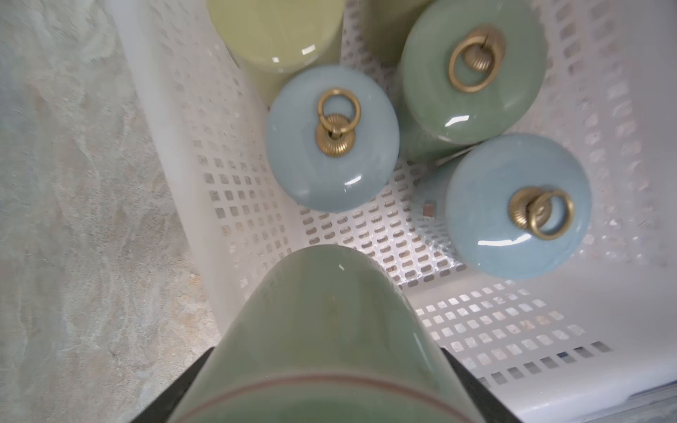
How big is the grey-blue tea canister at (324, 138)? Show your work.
Actual size ~ 7.4 cm
Edges: (267, 135), (398, 142)
Apparent size = sqrt((398 - 267)**2 + (142 - 135)**2) = 131 px
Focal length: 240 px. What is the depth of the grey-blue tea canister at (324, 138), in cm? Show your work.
Depth = focal length * actual size / apparent size = 240 * 7.4 / 131 = 13.6 cm
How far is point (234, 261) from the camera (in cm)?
13.7
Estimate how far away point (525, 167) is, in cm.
12.9
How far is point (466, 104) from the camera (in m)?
0.131
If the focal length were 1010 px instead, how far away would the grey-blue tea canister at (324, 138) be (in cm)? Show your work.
Depth = focal length * actual size / apparent size = 1010 * 7.4 / 131 = 57.1 cm
